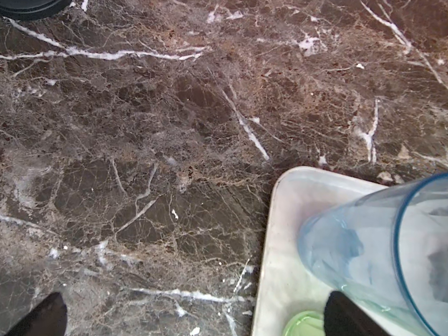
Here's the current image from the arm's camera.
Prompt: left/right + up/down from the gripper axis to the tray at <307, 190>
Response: 11.4 cm to the right, then 7.4 cm down

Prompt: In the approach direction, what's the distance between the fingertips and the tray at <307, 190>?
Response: ~16.9 cm

